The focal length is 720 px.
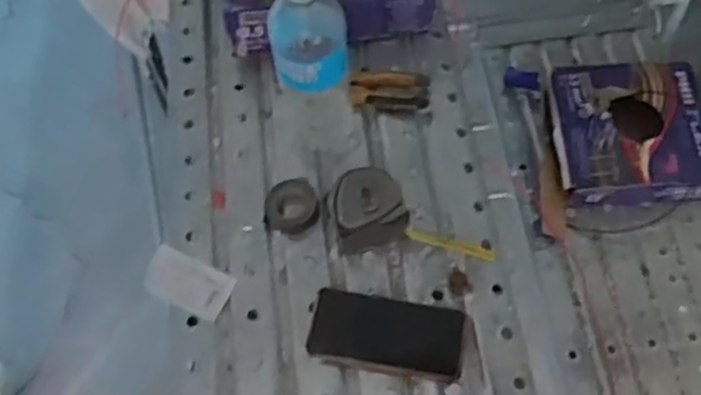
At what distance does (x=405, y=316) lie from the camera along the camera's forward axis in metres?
0.77

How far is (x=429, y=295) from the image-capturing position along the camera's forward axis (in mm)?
787

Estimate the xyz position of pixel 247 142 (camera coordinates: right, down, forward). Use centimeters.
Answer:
(-12.9, -6.9, 90.0)

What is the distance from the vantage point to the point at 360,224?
30.92 inches

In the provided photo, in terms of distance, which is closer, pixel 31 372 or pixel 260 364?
pixel 260 364

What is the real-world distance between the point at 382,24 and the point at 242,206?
29.5cm

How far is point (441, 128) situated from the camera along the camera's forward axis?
2.930 feet

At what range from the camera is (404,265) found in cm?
80.8

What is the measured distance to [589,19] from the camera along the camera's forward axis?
4.812 feet

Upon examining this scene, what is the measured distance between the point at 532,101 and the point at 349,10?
23.20 inches

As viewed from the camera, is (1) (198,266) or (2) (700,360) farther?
(2) (700,360)

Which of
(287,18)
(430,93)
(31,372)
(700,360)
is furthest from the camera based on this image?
(31,372)

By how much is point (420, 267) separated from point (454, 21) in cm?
86.7

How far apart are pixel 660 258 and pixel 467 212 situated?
1.891 feet

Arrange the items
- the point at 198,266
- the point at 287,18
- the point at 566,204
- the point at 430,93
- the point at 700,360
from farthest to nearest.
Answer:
the point at 566,204 > the point at 700,360 > the point at 430,93 > the point at 198,266 > the point at 287,18

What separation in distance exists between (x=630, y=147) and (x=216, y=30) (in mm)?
741

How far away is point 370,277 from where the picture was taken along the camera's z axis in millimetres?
798

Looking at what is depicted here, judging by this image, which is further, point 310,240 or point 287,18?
point 310,240

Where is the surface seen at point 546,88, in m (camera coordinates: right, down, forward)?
(0.373, -0.208, 1.365)

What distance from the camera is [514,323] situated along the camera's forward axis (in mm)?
768

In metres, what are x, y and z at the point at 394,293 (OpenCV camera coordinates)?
(0.048, 0.105, 0.784)

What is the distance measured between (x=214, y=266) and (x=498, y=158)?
70.6 centimetres

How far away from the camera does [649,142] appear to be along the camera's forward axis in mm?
1250
